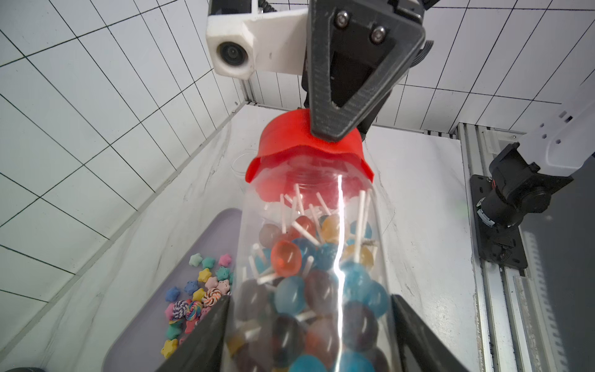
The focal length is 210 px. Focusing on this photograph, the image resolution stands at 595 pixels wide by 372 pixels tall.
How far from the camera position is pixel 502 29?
1.498ft

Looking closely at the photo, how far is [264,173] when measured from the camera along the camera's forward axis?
9.2cm

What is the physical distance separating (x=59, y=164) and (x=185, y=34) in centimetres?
38.7

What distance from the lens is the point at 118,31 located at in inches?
16.15

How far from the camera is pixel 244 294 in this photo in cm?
7.1

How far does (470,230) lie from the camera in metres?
0.413

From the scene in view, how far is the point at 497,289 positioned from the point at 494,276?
0.069 feet

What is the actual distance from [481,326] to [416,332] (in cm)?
36.8

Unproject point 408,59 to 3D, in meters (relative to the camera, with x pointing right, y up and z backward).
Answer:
(0.051, 0.060, -0.106)

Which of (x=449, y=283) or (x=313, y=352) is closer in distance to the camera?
(x=313, y=352)

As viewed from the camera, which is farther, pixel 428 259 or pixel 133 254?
pixel 133 254

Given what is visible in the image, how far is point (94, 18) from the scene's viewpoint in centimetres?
37.6

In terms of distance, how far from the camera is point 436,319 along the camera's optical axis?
32.7 cm

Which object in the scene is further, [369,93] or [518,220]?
[518,220]

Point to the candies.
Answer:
[287, 257]

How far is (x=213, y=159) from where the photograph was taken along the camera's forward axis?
582 mm

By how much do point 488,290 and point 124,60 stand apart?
2.609 feet

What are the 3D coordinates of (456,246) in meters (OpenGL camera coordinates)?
(0.280, -0.105, -0.396)
